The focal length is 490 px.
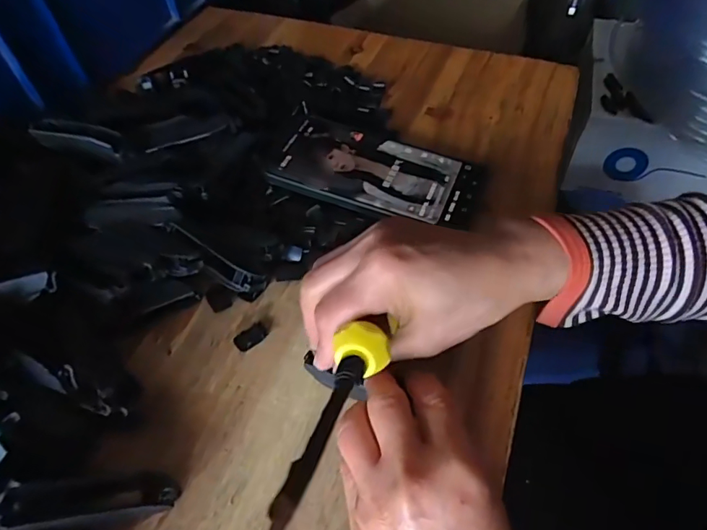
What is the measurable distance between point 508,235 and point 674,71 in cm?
67.9

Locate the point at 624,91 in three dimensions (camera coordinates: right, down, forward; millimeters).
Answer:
(468, -300, 811)

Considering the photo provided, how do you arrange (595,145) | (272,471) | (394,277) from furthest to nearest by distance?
(595,145) → (272,471) → (394,277)

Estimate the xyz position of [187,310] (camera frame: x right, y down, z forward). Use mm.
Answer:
(-108, 30, 330)

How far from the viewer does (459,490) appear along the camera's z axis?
0.614 feet

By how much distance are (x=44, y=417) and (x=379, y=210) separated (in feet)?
0.767

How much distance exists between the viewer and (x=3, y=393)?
258 mm

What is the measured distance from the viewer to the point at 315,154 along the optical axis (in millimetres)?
388

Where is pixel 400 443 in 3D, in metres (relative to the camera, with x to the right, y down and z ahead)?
(0.020, 0.075, 0.204)

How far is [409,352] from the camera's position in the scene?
9.84 inches

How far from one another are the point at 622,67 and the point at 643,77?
0.077m

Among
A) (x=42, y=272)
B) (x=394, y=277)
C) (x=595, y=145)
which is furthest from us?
(x=595, y=145)

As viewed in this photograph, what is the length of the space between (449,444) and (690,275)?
0.180 meters

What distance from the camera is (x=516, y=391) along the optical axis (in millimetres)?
279

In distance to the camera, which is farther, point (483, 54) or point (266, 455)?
point (483, 54)

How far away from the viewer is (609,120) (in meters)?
0.817

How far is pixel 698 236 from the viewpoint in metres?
0.267

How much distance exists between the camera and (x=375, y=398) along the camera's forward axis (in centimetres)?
22.4

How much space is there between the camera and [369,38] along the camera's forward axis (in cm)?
53.3

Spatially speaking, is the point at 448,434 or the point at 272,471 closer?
the point at 448,434

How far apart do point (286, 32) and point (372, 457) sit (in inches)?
19.03

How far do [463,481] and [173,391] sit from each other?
0.186 metres

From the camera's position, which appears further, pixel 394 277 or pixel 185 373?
pixel 185 373
